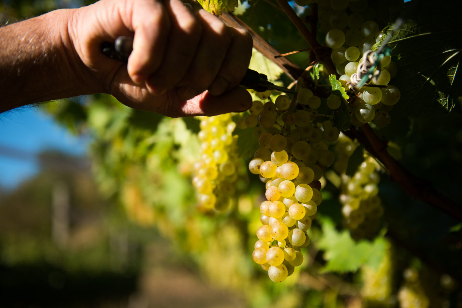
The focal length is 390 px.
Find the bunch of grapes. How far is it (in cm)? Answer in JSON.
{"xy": [288, 176], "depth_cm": 32.6}
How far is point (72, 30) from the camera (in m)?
0.340
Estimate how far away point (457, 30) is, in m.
0.338
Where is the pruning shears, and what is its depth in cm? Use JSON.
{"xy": [246, 82], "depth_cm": 33.6}
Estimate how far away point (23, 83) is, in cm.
37.1
